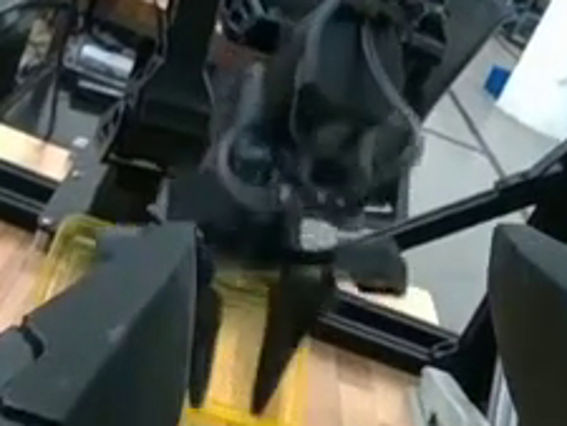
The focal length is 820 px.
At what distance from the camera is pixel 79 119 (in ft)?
9.298

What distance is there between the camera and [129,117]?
2.317ft

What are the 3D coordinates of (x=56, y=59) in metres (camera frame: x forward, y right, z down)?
(2.674, -0.756, -0.513)

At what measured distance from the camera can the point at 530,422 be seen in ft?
0.313

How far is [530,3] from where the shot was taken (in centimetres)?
548.5

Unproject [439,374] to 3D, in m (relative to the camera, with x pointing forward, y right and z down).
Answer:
(0.759, 0.141, 0.144)

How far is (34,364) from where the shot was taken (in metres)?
0.068

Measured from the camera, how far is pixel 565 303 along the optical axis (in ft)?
0.277

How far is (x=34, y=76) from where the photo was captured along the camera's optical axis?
8.693ft

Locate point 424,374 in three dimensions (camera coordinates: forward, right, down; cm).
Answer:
(76.9, 12.9, 14.6)

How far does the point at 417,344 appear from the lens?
82.8 centimetres

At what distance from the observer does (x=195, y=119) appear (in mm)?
701
